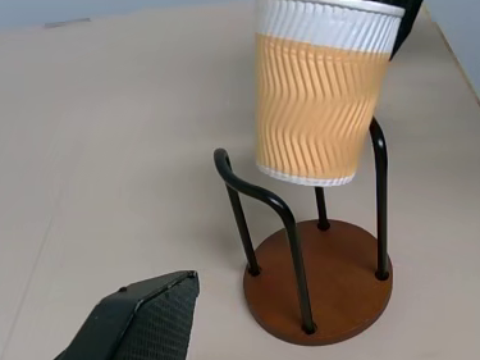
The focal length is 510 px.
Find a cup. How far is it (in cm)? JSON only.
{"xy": [324, 42], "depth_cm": 22.0}
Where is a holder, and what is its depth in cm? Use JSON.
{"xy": [350, 279], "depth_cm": 32.6}
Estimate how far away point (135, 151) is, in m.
0.44
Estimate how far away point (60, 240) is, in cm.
37.7
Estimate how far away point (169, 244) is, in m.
0.36
